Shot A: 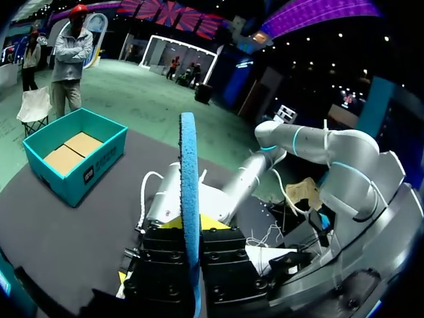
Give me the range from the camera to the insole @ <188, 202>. The insole @ <188, 202> is at a depth of 0.07 m.
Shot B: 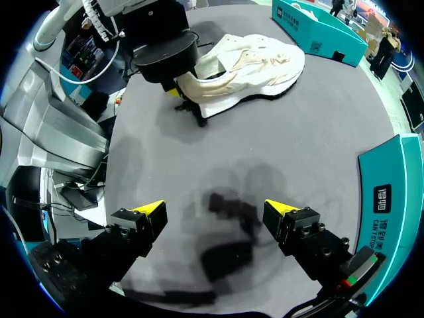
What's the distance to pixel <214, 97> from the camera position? As far as I can tell, pixel <214, 97> is 0.26 m from the camera.
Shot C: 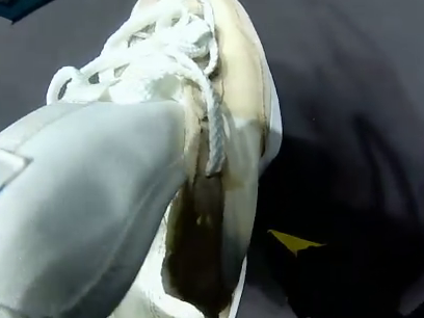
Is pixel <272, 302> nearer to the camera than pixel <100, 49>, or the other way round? Of pixel <272, 302> and pixel <100, 49>, the one nearer the lens is pixel <272, 302>.
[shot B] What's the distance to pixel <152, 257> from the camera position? The distance between the lens and pixel <152, 257> is 0.21 m.
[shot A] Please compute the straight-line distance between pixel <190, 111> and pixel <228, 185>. A string stretched from pixel <190, 111> to pixel <228, 185> would measure 3.91 m.
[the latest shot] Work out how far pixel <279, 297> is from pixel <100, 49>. The distance from pixel <279, 297> to pixel <100, 49> is 0.30 m.
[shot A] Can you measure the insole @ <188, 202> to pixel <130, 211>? The insole @ <188, 202> and pixel <130, 211> are 0.47 m apart.
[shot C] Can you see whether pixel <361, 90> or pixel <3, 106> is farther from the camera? Seen from the camera, of pixel <361, 90> and pixel <3, 106> the further one is pixel <3, 106>.
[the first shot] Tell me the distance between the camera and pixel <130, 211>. The photo places pixel <130, 211> at a depth of 0.43 m.
